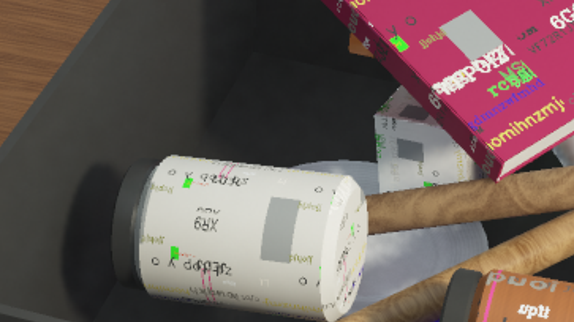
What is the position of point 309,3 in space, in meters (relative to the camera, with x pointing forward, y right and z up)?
(1.392, 0.017, 0.121)

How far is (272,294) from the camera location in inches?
39.14

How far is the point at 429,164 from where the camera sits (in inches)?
47.97

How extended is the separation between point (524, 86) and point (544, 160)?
0.908ft

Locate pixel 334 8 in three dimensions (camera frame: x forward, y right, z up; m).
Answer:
(1.113, 0.029, 0.094)

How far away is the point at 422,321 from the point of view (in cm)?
102.9

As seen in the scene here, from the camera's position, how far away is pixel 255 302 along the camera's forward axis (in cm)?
100.4

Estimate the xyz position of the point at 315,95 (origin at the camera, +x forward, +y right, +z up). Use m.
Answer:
(1.387, 0.022, 0.050)

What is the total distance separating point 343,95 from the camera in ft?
4.559

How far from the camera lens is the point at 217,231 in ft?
3.258

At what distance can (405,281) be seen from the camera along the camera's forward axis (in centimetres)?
120.4

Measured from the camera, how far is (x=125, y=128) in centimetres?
112.8

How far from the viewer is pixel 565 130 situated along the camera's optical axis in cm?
107.1
